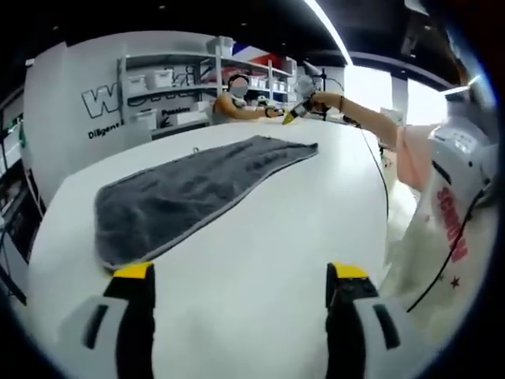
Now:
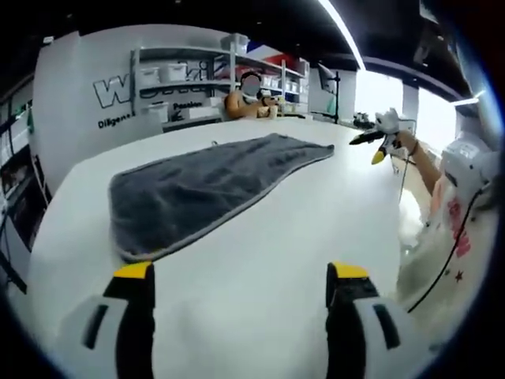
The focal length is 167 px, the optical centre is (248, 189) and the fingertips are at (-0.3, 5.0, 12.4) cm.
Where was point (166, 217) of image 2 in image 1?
[143, 228]
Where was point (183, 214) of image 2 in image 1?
[159, 224]
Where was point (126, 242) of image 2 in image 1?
[107, 253]
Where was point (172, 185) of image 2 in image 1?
[150, 196]
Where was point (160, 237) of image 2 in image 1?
[136, 247]
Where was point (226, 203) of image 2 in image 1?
[197, 212]
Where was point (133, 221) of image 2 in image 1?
[114, 233]
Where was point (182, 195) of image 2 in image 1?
[158, 206]
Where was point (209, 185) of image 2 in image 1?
[185, 194]
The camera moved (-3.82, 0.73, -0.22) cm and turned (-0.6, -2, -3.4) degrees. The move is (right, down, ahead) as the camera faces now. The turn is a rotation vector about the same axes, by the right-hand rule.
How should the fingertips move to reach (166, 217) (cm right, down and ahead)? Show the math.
In image 1: (143, 228)
Lens distortion: too large to triangulate
Depth ≈ 22.6 cm
Right of the camera ≈ -12.3 cm
Down from the camera ≈ 4.2 cm
Offset = (right, down, depth) − fingertips = (-12.3, 4.2, 22.6) − (-0.3, 5.0, 12.4) = (-12.0, -0.8, 10.2) cm
If I closed now, would that point be between the fingertips? no
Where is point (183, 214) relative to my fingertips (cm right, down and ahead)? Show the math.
In image 1: (159, 224)
Lens distortion: too large to triangulate
Depth ≈ 23.6 cm
Right of the camera ≈ -9.9 cm
Down from the camera ≈ 3.7 cm
Offset = (right, down, depth) − fingertips = (-9.9, 3.7, 23.6) − (-0.3, 5.0, 12.4) = (-9.6, -1.3, 11.2) cm
If I closed now, would that point be between the fingertips? no
